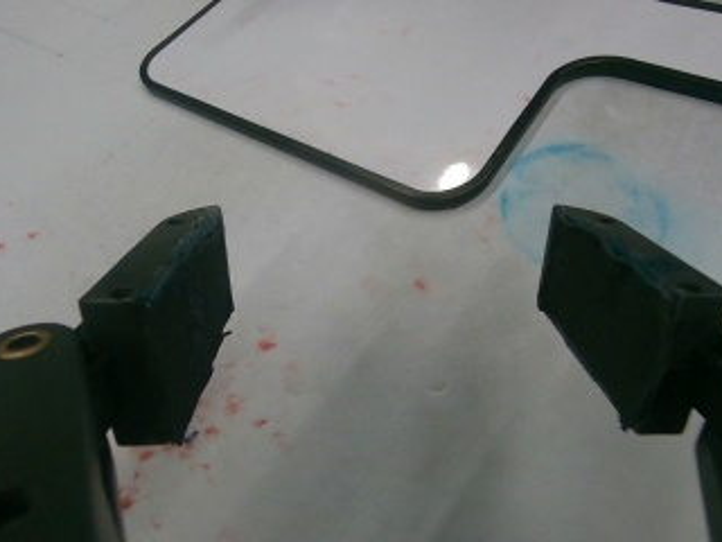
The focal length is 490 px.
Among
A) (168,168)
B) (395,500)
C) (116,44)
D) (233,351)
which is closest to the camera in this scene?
(395,500)

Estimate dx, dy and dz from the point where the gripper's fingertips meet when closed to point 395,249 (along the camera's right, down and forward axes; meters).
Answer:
(0.006, -0.002, 0.037)

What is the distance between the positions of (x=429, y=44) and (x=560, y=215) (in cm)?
11.7

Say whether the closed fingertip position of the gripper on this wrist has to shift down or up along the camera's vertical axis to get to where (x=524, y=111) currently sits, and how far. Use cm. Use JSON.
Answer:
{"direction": "up", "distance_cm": 4.8}

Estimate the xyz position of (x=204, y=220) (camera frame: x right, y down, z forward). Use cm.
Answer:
(-3.2, -1.0, 9.9)

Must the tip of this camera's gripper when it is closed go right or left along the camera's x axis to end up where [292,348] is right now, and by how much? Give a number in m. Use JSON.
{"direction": "left", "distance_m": 0.023}

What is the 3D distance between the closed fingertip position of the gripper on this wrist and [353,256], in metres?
0.039

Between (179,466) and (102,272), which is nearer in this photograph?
(179,466)

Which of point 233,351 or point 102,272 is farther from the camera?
point 102,272

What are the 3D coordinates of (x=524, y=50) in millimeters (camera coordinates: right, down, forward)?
(59, -79, 176)

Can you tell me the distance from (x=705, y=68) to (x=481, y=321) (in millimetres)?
116

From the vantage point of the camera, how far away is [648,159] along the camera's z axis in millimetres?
148

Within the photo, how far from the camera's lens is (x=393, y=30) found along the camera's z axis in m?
0.194

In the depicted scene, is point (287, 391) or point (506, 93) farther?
point (506, 93)

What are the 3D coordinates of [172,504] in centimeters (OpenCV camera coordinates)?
(-4.5, 5.6, 11.7)

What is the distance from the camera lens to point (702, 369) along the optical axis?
0.242 feet

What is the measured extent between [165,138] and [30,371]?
0.457 feet

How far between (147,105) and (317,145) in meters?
0.083

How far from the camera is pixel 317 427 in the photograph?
12.1cm

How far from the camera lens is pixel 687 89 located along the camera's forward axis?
6.15 inches

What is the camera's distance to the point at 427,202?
14.8 centimetres

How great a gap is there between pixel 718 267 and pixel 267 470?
0.414 ft

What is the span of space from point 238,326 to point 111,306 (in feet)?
0.223

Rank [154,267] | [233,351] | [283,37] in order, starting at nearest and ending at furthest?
1. [154,267]
2. [233,351]
3. [283,37]

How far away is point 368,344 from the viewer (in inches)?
5.14

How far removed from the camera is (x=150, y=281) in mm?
77

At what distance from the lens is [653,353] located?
0.246 feet
